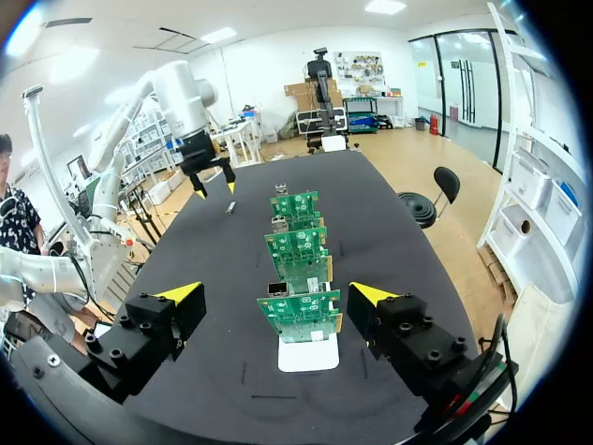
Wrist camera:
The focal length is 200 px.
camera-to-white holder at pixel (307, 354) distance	0.21 m
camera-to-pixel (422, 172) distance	2.02 m
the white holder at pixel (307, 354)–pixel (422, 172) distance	2.49 m
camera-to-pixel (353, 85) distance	3.36 m
